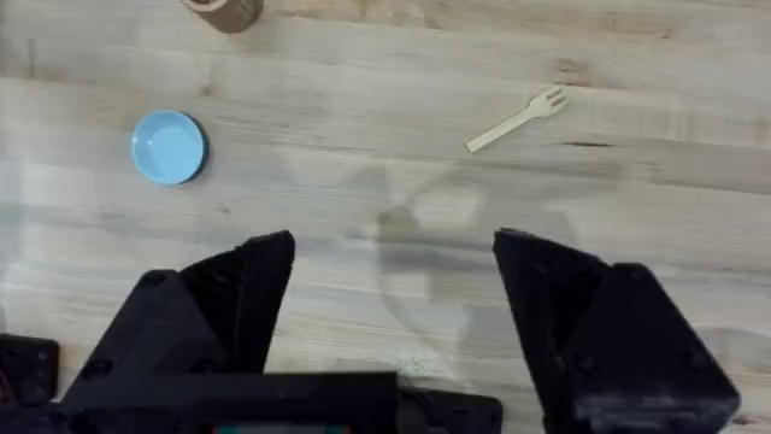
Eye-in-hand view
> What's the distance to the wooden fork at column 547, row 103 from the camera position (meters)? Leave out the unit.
0.452
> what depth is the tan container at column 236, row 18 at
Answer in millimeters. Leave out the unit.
444
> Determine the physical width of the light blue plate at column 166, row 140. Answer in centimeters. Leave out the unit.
7.8
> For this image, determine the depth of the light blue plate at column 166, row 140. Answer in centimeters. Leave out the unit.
47.6
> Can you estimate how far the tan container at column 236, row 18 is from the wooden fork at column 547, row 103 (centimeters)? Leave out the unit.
32.7
